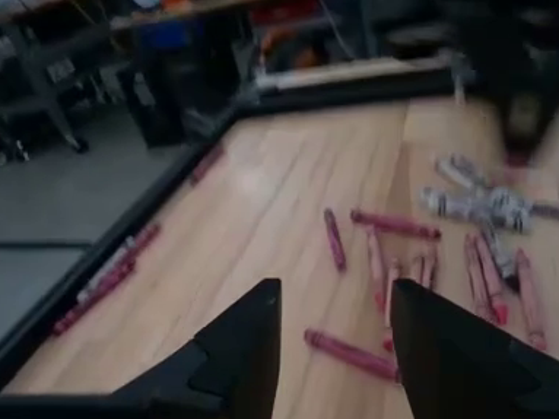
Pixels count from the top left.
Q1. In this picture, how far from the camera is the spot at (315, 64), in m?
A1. about 2.209 meters

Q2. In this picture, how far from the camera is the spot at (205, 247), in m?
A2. about 0.435 meters

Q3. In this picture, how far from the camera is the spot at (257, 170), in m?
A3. about 0.546 meters

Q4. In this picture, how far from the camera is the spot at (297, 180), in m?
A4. about 0.500 meters

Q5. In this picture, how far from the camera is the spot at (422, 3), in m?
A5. about 0.258 meters

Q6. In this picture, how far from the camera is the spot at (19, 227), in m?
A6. about 2.689 meters

